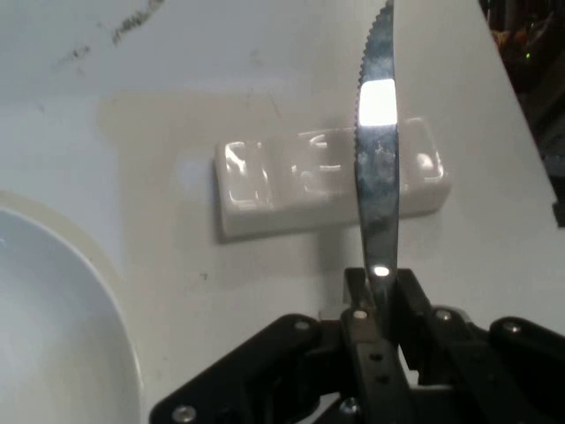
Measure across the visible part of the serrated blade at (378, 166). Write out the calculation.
Real size ≈ 1.4 cm
Endpoints: (355, 166), (398, 166)
Size in pixels = 398 - 355 = 43 px
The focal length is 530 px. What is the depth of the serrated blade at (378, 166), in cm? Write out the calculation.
Depth = focal length * real size / size in pixels = 530 * 1.4 / 43 = 17.3 cm
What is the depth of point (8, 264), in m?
0.208
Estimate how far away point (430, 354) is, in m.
0.132
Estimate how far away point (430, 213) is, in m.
0.240
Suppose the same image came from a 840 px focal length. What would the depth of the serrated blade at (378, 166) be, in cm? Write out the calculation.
Depth = focal length * real size / size in pixels = 840 * 1.4 / 43 = 27.3 cm
